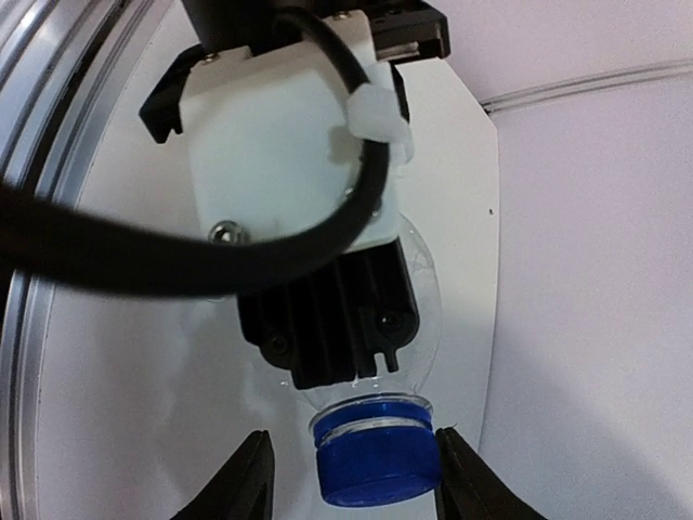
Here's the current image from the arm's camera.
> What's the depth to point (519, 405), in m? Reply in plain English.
In this image, the depth of point (519, 405) is roughly 0.608 m.
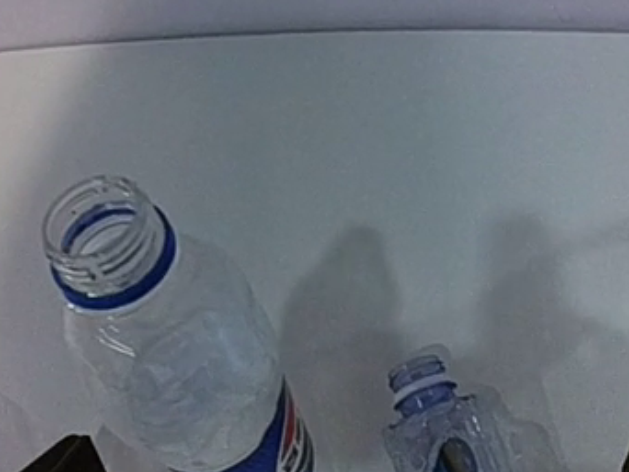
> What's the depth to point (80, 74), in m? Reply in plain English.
In this image, the depth of point (80, 74) is roughly 0.559 m.
